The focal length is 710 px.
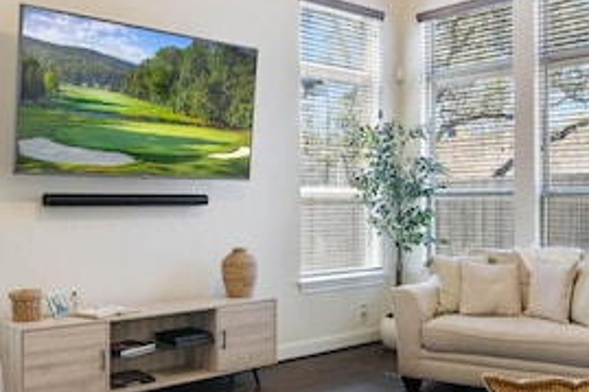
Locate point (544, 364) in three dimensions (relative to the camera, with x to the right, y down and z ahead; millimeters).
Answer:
(1415, 954, 3889)

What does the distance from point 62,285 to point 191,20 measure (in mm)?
1851

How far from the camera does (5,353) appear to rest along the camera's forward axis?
3741mm

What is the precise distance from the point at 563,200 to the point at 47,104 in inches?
135

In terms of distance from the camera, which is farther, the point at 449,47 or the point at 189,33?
the point at 449,47

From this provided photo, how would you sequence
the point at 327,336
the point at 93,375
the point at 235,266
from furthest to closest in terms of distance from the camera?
1. the point at 327,336
2. the point at 235,266
3. the point at 93,375

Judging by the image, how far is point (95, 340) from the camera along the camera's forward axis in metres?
3.84

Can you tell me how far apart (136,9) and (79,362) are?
2.12 m

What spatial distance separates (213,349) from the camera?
4.36 meters

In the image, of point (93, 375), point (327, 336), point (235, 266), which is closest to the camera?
point (93, 375)

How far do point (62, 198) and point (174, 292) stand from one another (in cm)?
94

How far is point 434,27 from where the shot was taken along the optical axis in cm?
576

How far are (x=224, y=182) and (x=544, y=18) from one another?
8.39ft

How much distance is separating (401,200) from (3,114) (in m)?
2.83

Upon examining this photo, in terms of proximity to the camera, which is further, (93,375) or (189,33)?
(189,33)

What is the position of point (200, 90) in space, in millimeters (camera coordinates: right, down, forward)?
(-574, -652, 4492)

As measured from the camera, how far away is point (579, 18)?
189 inches

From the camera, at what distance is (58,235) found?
4.14 metres

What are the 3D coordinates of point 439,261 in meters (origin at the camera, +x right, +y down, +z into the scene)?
(0.96, 0.43, 4.60)

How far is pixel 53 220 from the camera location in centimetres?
413

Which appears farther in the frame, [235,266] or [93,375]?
[235,266]

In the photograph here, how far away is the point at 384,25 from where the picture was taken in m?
5.85

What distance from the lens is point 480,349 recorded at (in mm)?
4053
